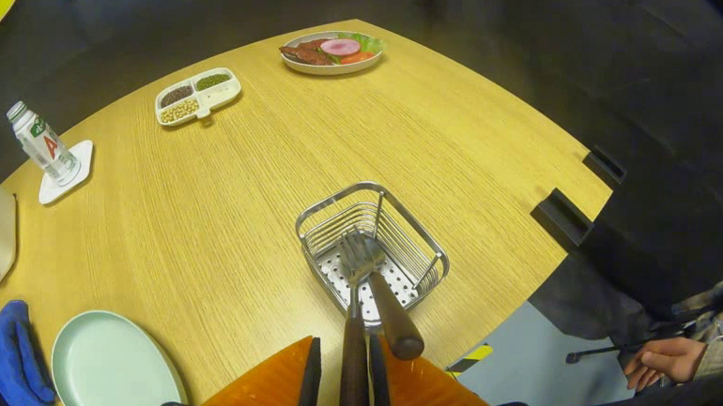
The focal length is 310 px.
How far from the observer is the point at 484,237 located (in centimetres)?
27.9

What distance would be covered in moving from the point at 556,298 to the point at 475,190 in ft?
2.645

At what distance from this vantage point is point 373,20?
2.370ft

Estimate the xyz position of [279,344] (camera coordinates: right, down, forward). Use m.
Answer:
(-0.067, 0.133, 0.221)

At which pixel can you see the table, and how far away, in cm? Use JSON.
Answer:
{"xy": [229, 189], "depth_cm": 32.9}

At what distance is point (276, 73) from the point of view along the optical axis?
0.516 meters

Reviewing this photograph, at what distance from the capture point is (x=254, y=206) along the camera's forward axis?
31.2cm

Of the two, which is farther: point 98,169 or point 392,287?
point 98,169

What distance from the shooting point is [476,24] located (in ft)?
1.848

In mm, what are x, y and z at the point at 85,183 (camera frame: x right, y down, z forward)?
(-449, -48, 353)

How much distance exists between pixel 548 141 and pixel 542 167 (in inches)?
2.74

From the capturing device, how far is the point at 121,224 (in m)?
0.300

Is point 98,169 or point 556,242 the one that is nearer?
point 556,242

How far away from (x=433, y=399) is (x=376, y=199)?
0.247m

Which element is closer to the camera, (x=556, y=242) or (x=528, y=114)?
(x=556, y=242)

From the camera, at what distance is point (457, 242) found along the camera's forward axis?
277 millimetres

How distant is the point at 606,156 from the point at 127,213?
2.113 feet

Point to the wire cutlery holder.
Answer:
(404, 293)

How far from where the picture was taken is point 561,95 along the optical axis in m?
0.490
